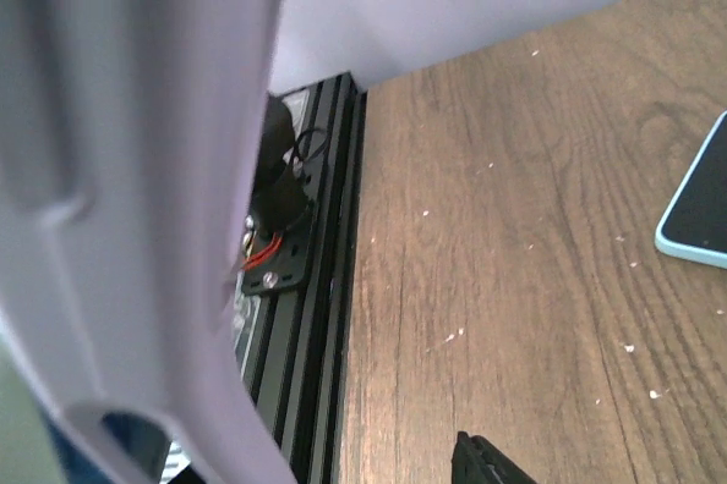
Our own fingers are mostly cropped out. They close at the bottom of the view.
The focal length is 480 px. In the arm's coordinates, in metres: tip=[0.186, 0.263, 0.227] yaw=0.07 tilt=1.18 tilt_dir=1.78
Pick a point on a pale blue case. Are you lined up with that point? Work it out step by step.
Pale blue case: at (703, 256)
Where the gripper would land if lowered vertically: below the image
Gap right in the image ≈ 0.176 m
Gap up in the image ≈ 0.188 m
Image right, in the arm's axes = (cos(yaw), sin(yaw)) = (cos(0.07), sin(0.07)) = (0.998, 0.070)
Image up, in the arm's axes = (-sin(yaw), cos(yaw)) = (-0.070, 0.998)
Move = gap right · image right + gap up · image up = 0.176 · (0.998, 0.070) + 0.188 · (-0.070, 0.998) = (0.162, 0.200) m
Goal = tip + move = (0.186, 0.263) + (0.162, 0.200) = (0.348, 0.463) m
Length of the move = √(0.162² + 0.200²) = 0.257 m
Lined up (within 0.02 m)? 0.257 ≥ 0.02, so no
